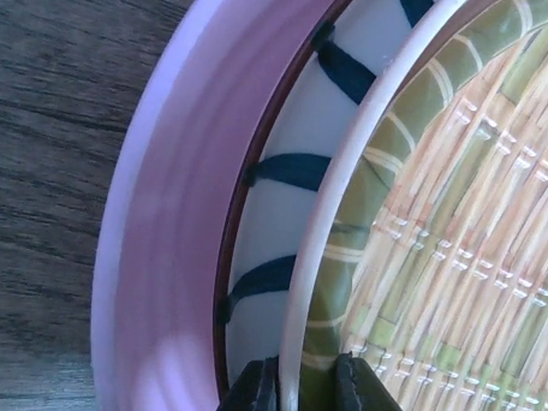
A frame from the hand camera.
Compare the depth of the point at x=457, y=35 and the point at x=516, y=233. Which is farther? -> Farther: the point at x=516, y=233
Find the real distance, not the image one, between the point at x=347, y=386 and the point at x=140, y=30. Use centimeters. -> approx 7.9 cm
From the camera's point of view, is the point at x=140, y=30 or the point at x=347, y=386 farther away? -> The point at x=140, y=30 lies farther out.
